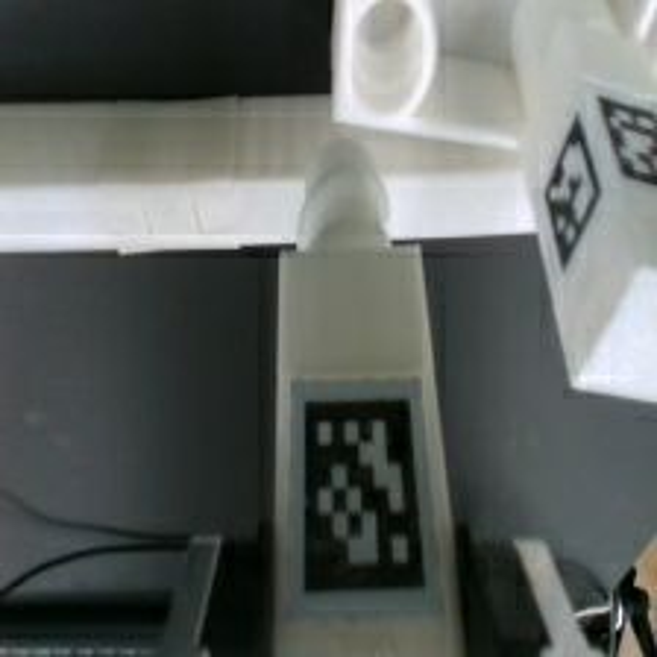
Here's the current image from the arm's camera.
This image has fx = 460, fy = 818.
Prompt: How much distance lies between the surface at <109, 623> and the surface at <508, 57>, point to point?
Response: About 46.1 centimeters

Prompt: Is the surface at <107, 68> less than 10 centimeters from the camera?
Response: No

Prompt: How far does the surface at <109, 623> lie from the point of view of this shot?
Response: About 46.3 centimeters

